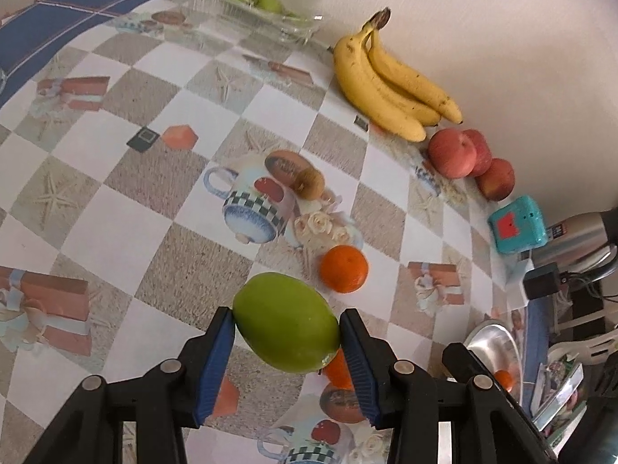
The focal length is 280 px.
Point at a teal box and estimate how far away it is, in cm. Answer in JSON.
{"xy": [517, 227], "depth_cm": 31.7}
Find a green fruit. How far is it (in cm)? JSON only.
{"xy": [282, 318], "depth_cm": 10.4}
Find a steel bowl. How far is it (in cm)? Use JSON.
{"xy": [490, 341], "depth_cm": 26.5}
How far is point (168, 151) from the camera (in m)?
0.203
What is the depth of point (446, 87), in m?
0.351
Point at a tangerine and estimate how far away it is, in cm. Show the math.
Position in the image: (342, 268)
Edge pixels: (327, 252), (361, 286)
Size in pixels = √((361 - 327)² + (286 - 252)²) = 48 px
True size ≈ 3.6 cm
Distance = focal length · true size / size in pixels = 280 · 3.6 / 48 = 21.0 cm
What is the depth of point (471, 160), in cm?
30.7
